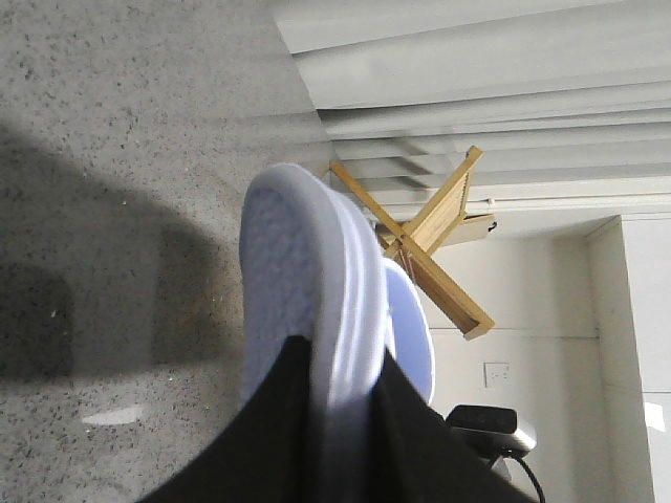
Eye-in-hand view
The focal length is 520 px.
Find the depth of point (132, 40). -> 31.7 cm
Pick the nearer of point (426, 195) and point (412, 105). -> Point (412, 105)
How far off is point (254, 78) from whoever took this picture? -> 54.6 cm
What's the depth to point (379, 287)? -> 9.9 cm
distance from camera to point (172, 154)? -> 36.5 cm
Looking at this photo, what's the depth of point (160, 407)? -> 34.4 cm
